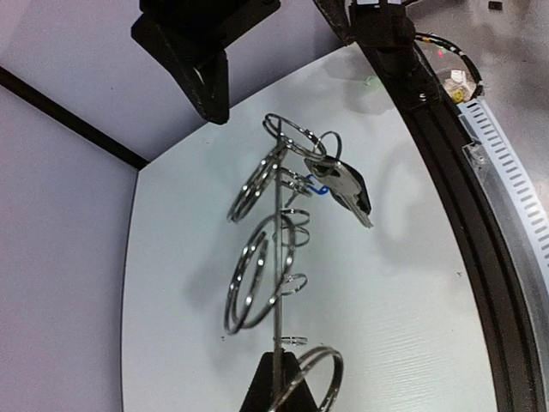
How far off is pixel [97, 271] from whoever took this picture?
[a] 63.8 cm
[b] 95.1 cm
Answer: a
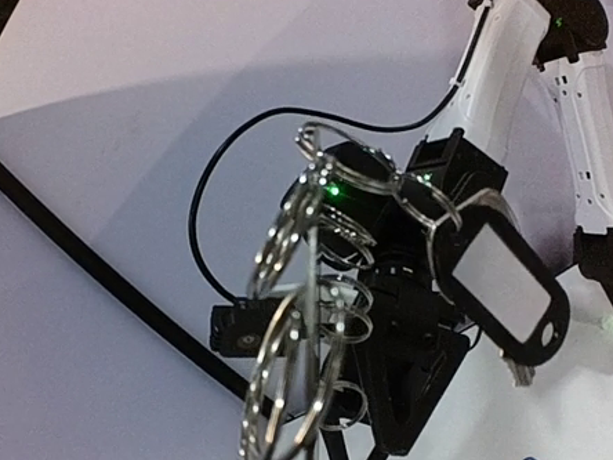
How far off is pixel [548, 49] from whoever took this picture?
[a] 41.4 cm
[b] 21.2 cm
Answer: a
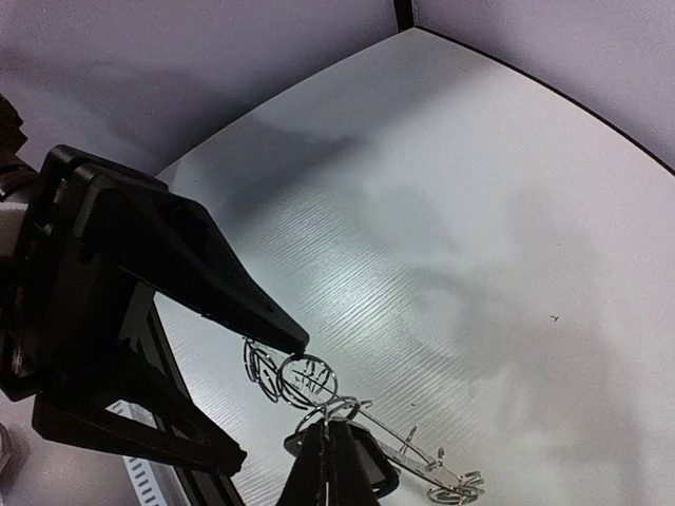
How far off is pixel [456, 265] from whoever took this picture?
[a] 38.3 cm
[b] 386.5 cm
[c] 178.8 cm
[d] 82.7 cm
Answer: a
